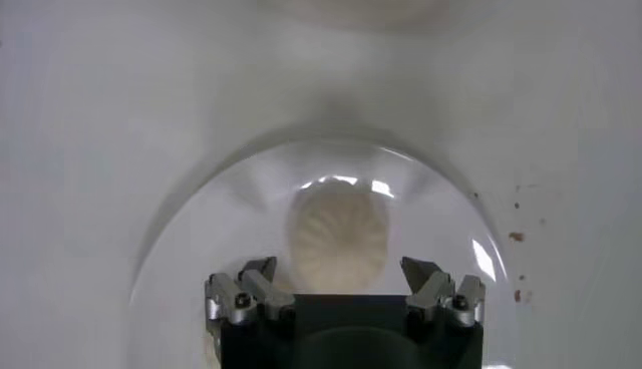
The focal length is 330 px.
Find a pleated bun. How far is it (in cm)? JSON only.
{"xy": [337, 238], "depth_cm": 27.8}
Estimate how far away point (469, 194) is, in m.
0.303
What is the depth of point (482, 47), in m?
0.306
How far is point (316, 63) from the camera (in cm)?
28.4
